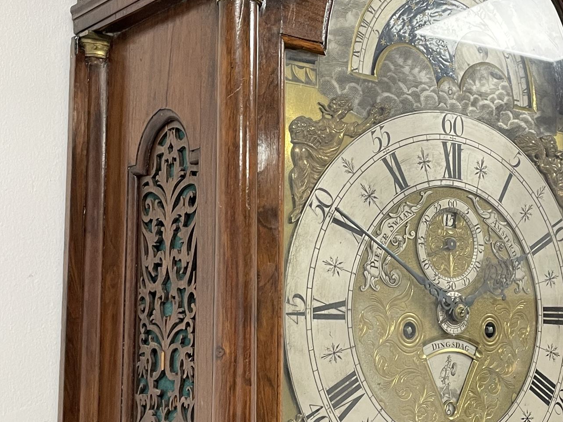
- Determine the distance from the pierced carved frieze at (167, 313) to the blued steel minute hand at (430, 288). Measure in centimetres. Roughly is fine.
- 18 cm
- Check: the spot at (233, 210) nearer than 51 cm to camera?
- nope
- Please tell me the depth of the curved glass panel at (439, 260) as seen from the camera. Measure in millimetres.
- 1053 mm
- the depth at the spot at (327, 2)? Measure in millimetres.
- 992 mm
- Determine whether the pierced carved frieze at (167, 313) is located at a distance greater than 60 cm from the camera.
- yep
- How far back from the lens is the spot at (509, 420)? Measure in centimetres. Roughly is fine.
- 108 cm
